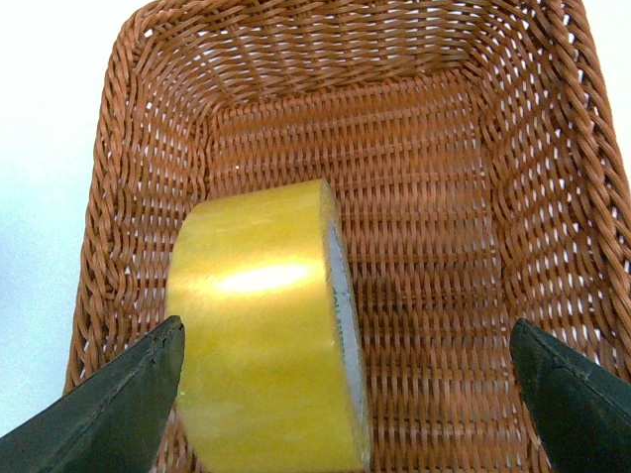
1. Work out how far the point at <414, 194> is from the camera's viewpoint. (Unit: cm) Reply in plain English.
The distance from the camera to the point at <414, 194> comes out to 23 cm.
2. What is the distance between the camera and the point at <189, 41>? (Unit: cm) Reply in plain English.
The estimated depth of the point at <189, 41> from the camera is 23 cm.
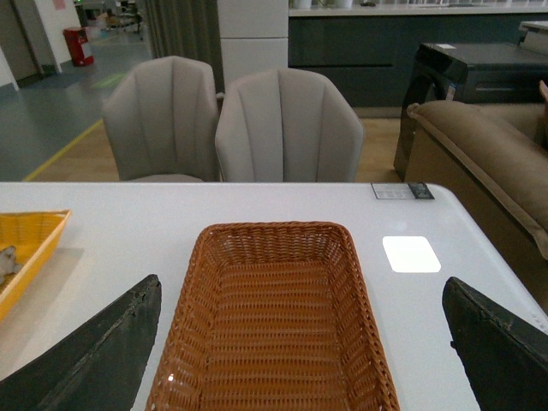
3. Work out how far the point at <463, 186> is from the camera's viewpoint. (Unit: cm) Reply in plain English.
The distance from the camera to the point at <463, 186> comes out to 121 cm.
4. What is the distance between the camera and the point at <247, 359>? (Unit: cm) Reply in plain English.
The estimated depth of the point at <247, 359> from the camera is 43 cm.
